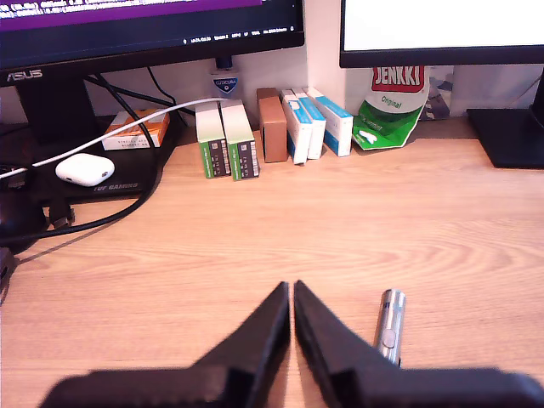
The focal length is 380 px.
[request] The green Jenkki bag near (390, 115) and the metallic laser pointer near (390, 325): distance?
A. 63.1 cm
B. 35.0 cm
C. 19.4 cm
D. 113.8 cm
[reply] B. 35.0 cm
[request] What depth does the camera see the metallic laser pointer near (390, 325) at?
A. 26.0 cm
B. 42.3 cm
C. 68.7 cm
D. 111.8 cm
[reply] A. 26.0 cm
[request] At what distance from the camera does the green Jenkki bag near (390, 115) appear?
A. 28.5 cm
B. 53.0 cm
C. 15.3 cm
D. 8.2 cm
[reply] B. 53.0 cm
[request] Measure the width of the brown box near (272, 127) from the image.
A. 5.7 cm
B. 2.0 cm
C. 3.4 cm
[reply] C. 3.4 cm
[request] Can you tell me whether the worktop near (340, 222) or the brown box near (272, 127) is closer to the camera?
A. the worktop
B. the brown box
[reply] A. the worktop
